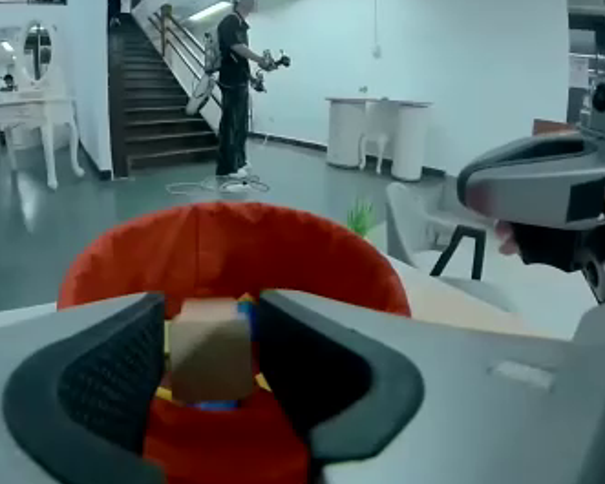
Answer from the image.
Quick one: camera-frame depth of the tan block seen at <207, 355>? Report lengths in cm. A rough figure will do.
Around 9 cm
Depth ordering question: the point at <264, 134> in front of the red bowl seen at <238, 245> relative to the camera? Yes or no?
No
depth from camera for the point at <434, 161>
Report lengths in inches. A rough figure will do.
Around 115 in
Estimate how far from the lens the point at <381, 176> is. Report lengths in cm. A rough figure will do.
Around 288 cm
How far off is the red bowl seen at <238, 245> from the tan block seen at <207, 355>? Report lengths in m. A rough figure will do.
Around 0.14 m
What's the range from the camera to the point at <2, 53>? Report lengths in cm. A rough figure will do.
Around 237 cm
